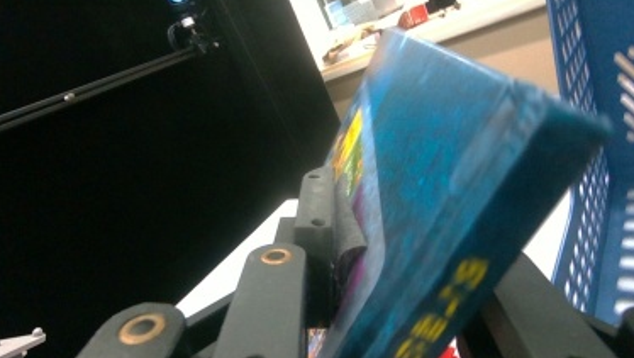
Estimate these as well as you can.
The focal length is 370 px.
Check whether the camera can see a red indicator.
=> No
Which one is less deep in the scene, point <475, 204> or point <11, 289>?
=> Point <475, 204>
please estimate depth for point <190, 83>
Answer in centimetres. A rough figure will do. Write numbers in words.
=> One hundred forty-one centimetres
